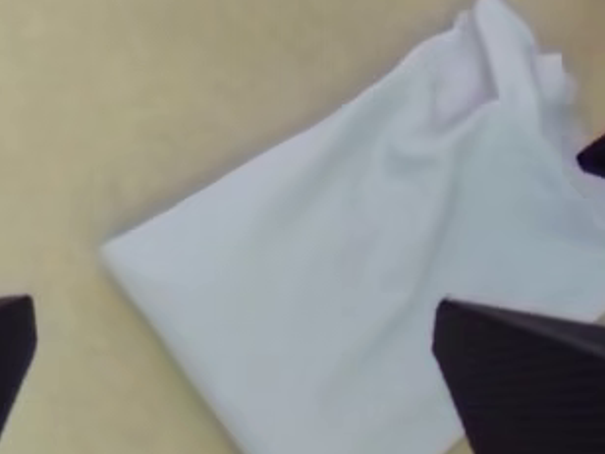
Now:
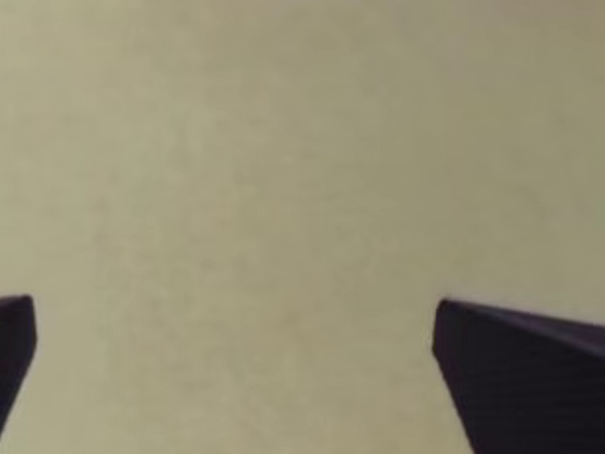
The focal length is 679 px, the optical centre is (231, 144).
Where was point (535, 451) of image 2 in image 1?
on the gripper
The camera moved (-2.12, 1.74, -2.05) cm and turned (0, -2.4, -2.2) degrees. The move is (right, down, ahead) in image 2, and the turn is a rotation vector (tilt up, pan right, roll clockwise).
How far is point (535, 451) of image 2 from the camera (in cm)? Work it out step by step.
Match in image 1: it moves with the camera, so can't triangulate
Depth by eye ~ 7.7 cm
